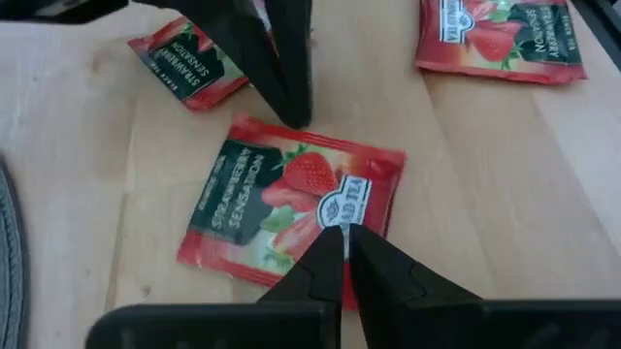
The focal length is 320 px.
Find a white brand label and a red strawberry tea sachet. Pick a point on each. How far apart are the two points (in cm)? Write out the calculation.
White brand label: at (456, 18), depth ~ 16.0 cm
Red strawberry tea sachet: at (298, 182), depth ~ 12.7 cm
Gap across the image ~ 11.5 cm
Depth gap = 16.0 - 12.7 = 3.3 cm
Straight-line distance = sqrt(gap across the image**2 + depth gap**2) = sqrt(11.5**2 + 3.3**2) = 12.0 cm
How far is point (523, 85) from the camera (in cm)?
14.6
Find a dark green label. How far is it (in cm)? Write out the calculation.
Position in the image: (231, 209)
Edge pixels: (221, 238), (260, 148)
Span in pixels = sqrt((260 - 221)**2 + (238 - 148)**2) = 98 px
Real span ~ 4.0 cm
Depth = focal length * real span / span in pixels = 320 * 4.0 / 98 = 13.1 cm
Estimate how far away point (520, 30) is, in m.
0.155
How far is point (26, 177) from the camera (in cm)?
14.0
